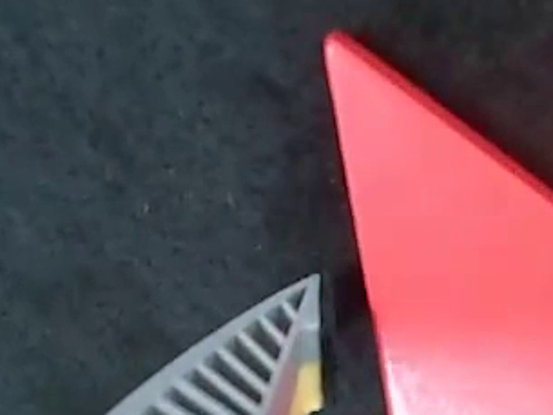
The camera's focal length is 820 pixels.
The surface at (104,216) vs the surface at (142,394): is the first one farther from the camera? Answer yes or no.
yes
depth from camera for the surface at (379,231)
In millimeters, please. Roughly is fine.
approx. 110 millimetres
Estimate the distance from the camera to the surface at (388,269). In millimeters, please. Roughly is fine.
approx. 111 millimetres
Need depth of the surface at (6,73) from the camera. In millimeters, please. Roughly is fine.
approx. 123 millimetres
